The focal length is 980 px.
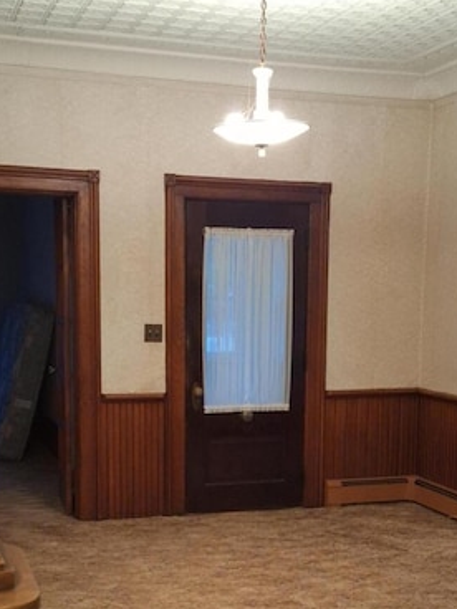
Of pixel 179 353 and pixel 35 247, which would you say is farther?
pixel 35 247

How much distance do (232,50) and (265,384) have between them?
6.97ft

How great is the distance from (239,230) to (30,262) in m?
4.12

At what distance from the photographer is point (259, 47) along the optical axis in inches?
244

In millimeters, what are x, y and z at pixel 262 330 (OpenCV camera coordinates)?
(227, 178, 6617)

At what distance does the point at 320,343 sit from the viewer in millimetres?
6683

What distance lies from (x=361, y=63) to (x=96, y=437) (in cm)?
293

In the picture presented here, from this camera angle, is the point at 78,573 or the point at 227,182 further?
the point at 227,182

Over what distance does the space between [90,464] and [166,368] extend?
79 cm

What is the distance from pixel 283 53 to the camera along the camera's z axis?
6.30 meters

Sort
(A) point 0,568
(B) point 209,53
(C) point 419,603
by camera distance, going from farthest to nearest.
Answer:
1. (B) point 209,53
2. (C) point 419,603
3. (A) point 0,568

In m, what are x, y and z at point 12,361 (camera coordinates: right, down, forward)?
(-1.97, 0.53, 8.95)

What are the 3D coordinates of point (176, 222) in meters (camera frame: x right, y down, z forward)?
(-0.33, -0.51, 6.37)

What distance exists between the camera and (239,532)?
596 cm

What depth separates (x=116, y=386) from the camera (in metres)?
6.28

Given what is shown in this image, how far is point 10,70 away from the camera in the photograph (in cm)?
608

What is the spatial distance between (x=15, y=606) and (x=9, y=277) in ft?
30.9

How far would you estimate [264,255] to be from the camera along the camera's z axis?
21.7ft

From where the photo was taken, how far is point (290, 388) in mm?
6686

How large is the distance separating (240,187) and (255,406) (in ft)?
4.71

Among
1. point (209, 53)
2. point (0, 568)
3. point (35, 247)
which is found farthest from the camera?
point (35, 247)

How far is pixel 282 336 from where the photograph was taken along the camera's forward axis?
667 centimetres

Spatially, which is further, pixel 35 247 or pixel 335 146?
pixel 35 247
